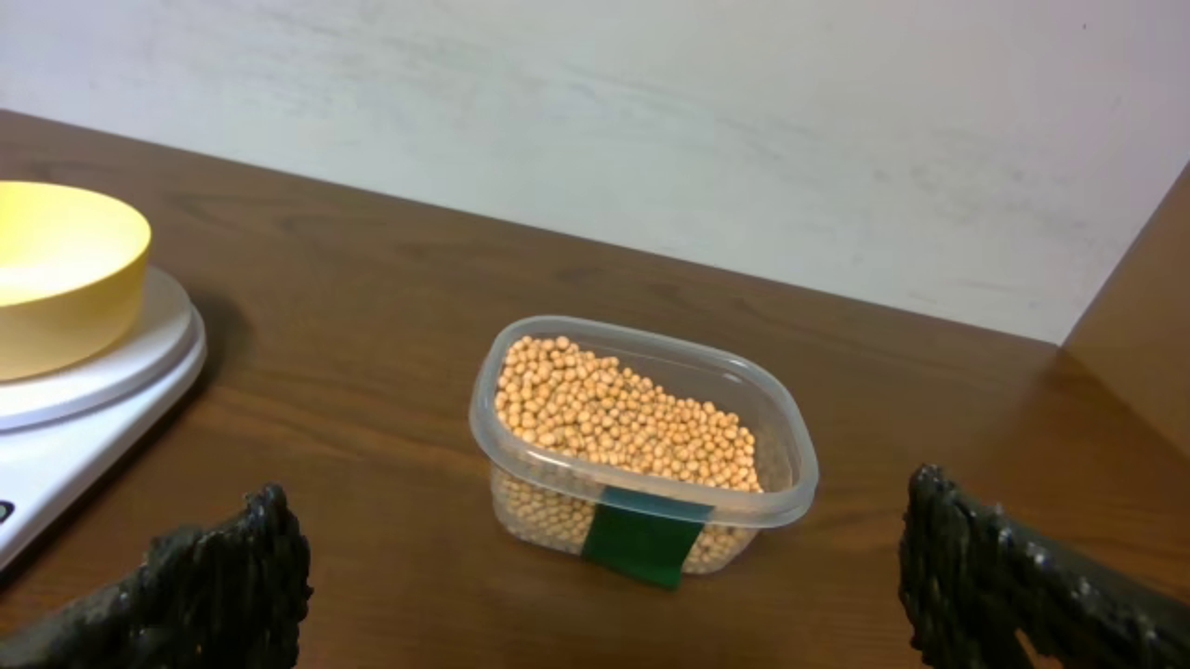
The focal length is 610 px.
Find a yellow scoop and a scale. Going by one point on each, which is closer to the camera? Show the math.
Yellow scoop: at (71, 231), depth ≈ 30.1 cm
Scale: at (80, 409), depth ≈ 26.2 cm
Depths: 26.2 < 30.1
Answer: scale
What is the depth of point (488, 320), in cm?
44.6
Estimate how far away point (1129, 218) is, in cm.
60.2
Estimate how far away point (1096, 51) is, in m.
0.527
